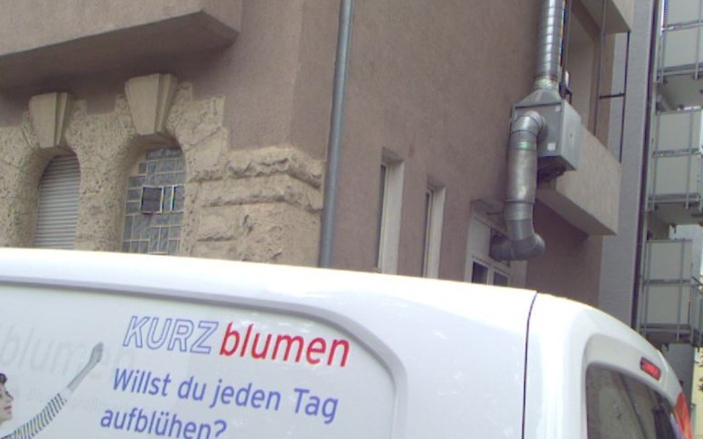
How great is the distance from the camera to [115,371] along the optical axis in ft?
6.65

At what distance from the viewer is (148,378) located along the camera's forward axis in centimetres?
198

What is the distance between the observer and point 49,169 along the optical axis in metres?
9.98

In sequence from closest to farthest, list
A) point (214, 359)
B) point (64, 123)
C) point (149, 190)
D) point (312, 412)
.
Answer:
1. point (312, 412)
2. point (214, 359)
3. point (149, 190)
4. point (64, 123)

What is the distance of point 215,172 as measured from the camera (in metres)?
8.16

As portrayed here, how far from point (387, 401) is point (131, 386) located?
72 cm

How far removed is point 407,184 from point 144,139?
271cm

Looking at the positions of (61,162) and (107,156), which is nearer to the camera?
(107,156)

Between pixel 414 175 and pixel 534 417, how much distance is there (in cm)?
834

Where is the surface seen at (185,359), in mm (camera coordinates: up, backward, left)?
(-289, -1879, 354)

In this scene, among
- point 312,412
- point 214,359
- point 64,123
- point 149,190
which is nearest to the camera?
point 312,412

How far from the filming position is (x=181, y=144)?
8.55 meters

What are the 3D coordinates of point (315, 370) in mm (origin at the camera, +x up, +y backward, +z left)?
(-290, -1751, 72)

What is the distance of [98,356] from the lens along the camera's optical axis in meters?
2.09

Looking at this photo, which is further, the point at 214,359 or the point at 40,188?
the point at 40,188

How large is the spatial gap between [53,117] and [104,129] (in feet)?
2.40

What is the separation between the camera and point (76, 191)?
31.6 feet

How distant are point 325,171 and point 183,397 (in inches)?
255

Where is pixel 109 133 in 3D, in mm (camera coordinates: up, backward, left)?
(797, -9101, 2405)

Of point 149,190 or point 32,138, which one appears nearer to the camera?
point 149,190

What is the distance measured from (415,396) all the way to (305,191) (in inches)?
258

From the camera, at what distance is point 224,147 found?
822cm

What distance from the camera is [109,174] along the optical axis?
9.06m
